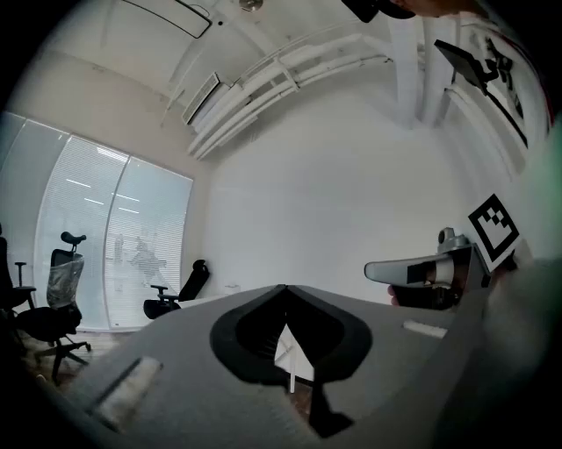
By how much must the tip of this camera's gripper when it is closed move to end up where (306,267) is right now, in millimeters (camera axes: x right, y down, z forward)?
(157, 274, 778)

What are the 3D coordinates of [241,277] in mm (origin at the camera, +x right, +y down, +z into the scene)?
(-403, 564, 1229)

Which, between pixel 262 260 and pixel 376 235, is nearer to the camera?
pixel 376 235

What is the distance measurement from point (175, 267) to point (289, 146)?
2143mm

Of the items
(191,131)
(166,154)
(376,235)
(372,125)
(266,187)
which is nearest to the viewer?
(376,235)

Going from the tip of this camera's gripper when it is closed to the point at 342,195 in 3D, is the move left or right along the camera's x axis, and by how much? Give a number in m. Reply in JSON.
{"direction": "right", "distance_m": 0.398}

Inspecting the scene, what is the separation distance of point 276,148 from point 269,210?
0.69 m

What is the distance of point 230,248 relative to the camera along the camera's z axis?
4.616 ft

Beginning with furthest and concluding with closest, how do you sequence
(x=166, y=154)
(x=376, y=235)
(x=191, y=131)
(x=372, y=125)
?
(x=191, y=131)
(x=166, y=154)
(x=372, y=125)
(x=376, y=235)

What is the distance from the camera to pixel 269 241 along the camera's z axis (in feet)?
3.66

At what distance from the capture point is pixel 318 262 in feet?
2.77

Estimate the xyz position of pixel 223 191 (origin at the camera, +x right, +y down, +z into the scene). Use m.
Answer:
(-0.831, -0.418, 1.753)

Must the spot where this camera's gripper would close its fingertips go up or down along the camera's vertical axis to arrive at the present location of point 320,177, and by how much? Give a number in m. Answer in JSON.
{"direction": "up", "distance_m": 0.384}

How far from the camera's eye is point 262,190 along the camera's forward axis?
4.211ft

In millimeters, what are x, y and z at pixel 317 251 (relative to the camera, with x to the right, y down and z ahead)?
(236, 204, 865)

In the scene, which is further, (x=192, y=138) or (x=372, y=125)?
(x=192, y=138)

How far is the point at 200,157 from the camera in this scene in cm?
192.0

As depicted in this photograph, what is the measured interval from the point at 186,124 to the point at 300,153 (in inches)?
66.34

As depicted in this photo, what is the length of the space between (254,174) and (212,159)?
4.688ft

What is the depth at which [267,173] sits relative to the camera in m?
1.30

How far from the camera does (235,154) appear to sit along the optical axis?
178.6cm

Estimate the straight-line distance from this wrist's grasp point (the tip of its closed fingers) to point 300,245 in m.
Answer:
0.85

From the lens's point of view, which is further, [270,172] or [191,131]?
[191,131]

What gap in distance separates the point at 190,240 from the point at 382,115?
2676 mm

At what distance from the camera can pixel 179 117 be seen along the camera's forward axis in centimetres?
160.1

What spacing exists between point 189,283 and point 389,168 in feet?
7.88

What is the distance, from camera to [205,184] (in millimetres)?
2081
